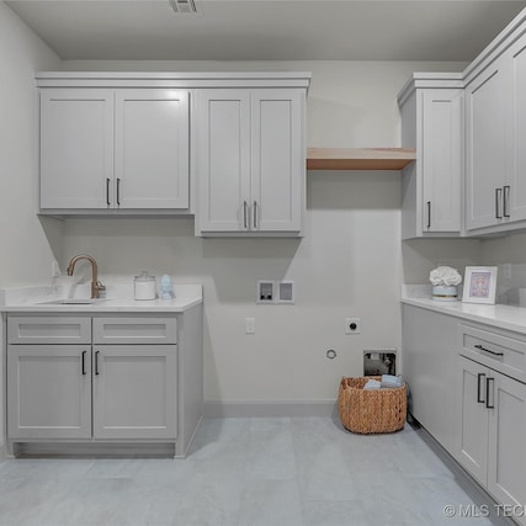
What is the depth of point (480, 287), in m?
2.73
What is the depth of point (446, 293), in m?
2.95
